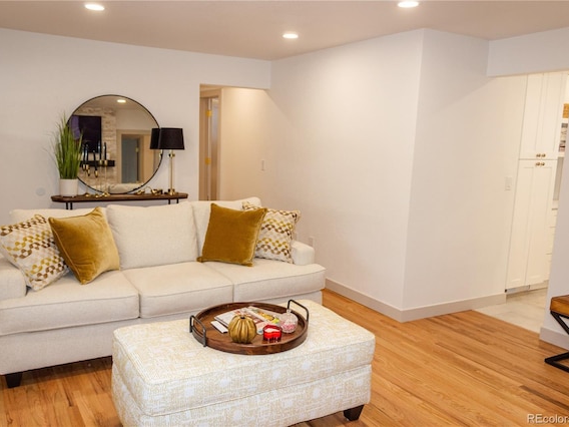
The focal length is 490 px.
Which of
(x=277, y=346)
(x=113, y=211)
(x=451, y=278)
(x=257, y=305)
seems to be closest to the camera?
(x=277, y=346)

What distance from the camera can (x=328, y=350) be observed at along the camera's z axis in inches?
93.0

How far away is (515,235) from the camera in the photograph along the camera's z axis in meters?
4.72

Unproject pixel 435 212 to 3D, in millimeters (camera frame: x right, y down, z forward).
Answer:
(1261, -4, 4141)

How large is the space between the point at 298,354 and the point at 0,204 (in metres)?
3.57

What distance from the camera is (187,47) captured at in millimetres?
4956

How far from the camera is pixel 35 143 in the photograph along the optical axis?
15.1ft

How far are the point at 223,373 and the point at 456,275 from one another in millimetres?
2895

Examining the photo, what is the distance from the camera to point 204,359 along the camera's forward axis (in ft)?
7.02

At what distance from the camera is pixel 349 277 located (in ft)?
15.3

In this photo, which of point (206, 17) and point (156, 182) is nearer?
point (206, 17)

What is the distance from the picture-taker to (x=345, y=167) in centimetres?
466

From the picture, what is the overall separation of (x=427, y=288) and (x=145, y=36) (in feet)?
11.1

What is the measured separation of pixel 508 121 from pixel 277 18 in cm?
227

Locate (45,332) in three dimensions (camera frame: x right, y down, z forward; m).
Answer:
(-1.36, 0.68, 2.77)

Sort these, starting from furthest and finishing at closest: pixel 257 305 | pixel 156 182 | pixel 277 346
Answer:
1. pixel 156 182
2. pixel 257 305
3. pixel 277 346

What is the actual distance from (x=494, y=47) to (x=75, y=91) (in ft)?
12.6

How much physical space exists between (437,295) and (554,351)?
3.19ft

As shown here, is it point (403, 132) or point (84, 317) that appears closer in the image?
point (84, 317)

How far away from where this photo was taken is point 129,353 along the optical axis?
7.16 ft

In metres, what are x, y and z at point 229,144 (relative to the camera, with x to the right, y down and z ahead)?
(-0.77, -0.97, 6.91)

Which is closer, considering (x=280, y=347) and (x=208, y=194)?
(x=280, y=347)

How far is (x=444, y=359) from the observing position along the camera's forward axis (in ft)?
11.3
